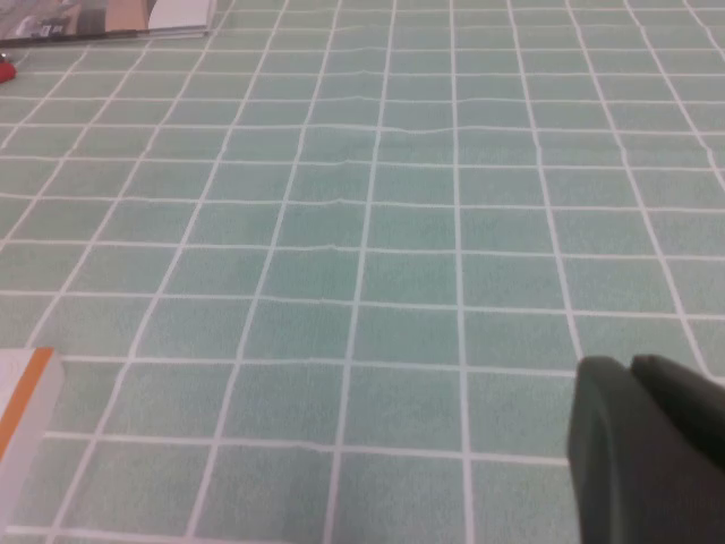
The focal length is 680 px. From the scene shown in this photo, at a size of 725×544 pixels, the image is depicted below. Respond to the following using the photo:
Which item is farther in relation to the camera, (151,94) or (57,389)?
(151,94)

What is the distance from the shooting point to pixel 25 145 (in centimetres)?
43.7

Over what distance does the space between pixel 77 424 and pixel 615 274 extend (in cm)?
24.2

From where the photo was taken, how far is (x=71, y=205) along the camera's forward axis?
384mm

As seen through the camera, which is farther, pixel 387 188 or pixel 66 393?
pixel 387 188

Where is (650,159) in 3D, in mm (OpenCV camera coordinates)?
(168, -68, 390)

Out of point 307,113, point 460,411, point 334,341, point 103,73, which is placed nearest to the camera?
point 460,411

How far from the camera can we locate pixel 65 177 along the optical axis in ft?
1.333

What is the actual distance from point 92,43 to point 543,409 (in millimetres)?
468

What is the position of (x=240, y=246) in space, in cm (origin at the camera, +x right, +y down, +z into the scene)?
(-5.8, -1.7, 34.9)

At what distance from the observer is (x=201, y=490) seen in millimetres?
246

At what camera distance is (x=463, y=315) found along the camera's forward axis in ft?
0.997

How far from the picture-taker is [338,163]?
1.322 feet

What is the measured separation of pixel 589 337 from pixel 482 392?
57mm

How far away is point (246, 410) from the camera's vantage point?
0.889ft

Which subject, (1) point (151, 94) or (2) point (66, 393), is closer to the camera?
(2) point (66, 393)

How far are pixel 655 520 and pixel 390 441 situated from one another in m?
0.201

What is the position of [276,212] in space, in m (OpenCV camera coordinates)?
(-0.041, -0.036, 0.370)

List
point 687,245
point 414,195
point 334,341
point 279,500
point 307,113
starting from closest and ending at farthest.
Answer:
1. point 279,500
2. point 334,341
3. point 687,245
4. point 414,195
5. point 307,113

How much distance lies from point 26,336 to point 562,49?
404 mm

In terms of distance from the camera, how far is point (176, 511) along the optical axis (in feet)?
0.787

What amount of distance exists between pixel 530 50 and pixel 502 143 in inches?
5.22

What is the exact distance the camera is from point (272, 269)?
33.5cm
